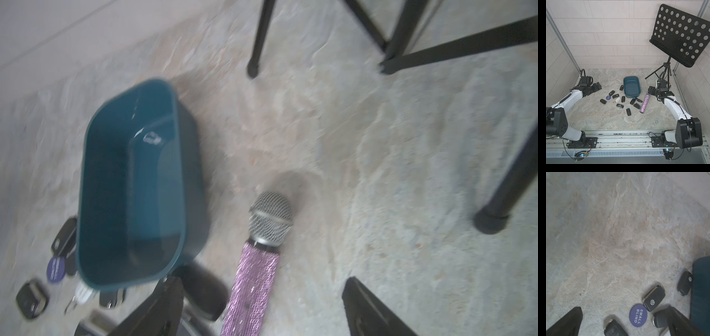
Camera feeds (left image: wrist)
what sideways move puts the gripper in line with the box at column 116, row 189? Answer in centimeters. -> left: 22.8
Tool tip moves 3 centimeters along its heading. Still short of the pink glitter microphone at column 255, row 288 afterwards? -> yep
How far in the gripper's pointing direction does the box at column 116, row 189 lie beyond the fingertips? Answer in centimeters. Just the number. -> 18.8
